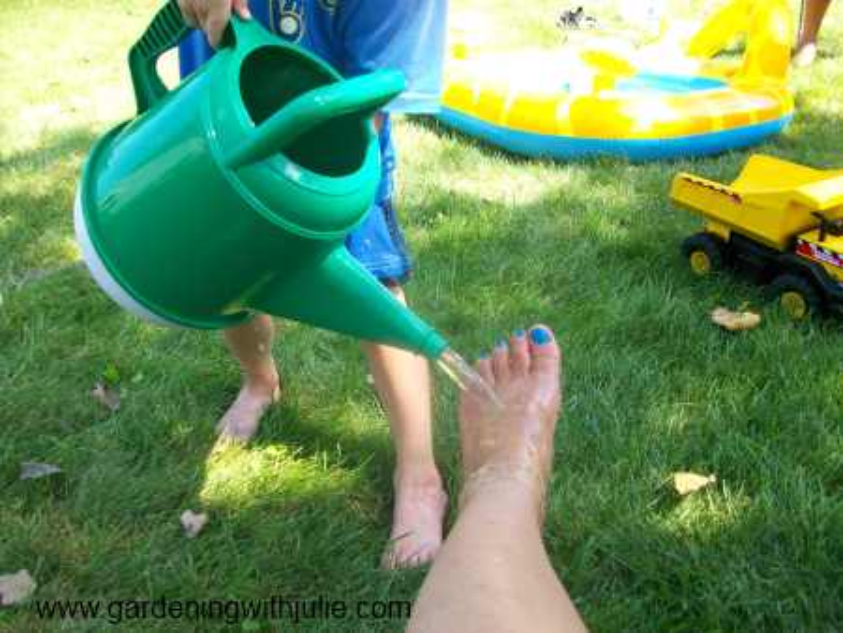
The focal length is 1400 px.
Question: Please estimate how far the watering can handle seen at (317,113) lies from the watering can spout seen at (347,306). Roughly is fine.
Answer: 0.3 meters

Question: In terms of distance to the camera, which is greater: the watering can opening seen at (283,88) or the watering can handle seen at (317,113)?
Answer: The watering can opening

Question: Measure the straight-line distance from the watering can opening seen at (283,88) to the white base of watering can seen at (105,274). Roughly is fine.
Answer: 0.3 meters

Question: Confirm or deny: the watering can spout seen at (347,306) is wider than 0.05 meters.
Answer: Yes

